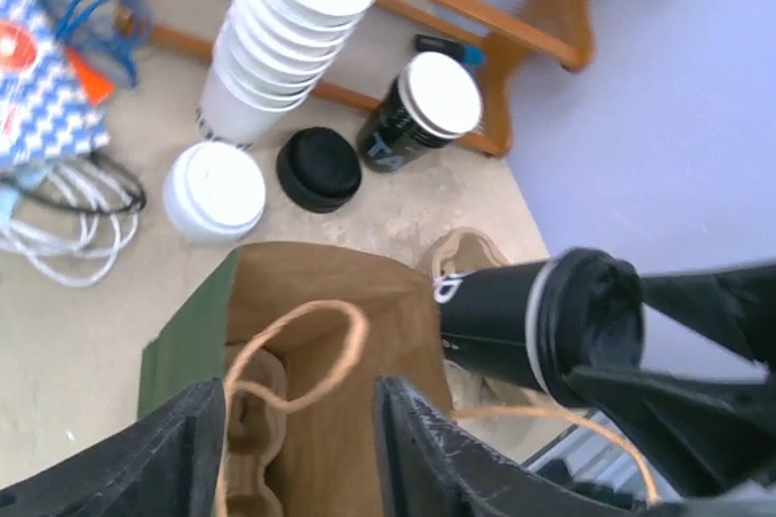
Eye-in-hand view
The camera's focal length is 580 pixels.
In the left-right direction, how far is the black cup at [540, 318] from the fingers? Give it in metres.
0.115 to the right
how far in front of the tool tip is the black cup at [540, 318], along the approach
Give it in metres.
0.106
